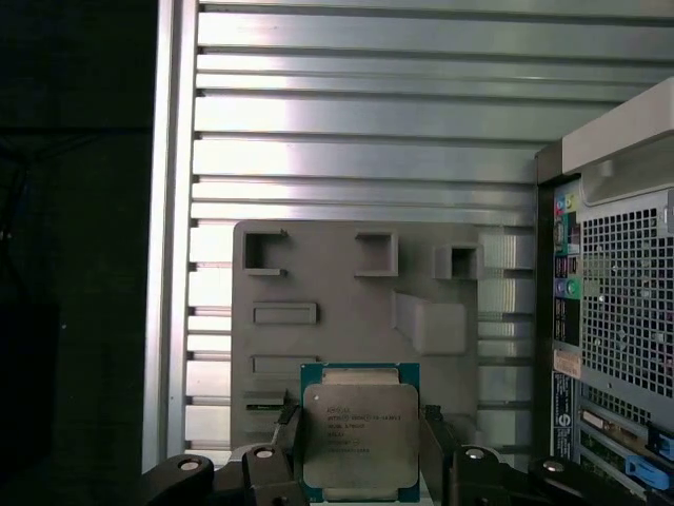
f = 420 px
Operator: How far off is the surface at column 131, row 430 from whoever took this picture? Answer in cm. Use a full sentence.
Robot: The camera is separated from the surface at column 131, row 430 by 117.6 centimetres.
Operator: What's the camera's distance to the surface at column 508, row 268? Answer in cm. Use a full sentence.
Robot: In this image, the depth of the surface at column 508, row 268 is roughly 37.7 centimetres.
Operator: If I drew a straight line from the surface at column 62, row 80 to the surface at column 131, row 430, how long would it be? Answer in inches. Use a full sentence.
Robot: The estimated distance from the surface at column 131, row 430 to the surface at column 62, row 80 is 40.2 inches.
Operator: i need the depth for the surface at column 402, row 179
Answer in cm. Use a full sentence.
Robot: The surface at column 402, row 179 has a depth from the camera of 37.9 centimetres.
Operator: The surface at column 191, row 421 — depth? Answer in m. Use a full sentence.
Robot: The surface at column 191, row 421 is at a depth of 0.370 metres.
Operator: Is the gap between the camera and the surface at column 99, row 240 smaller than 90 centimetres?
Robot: No.
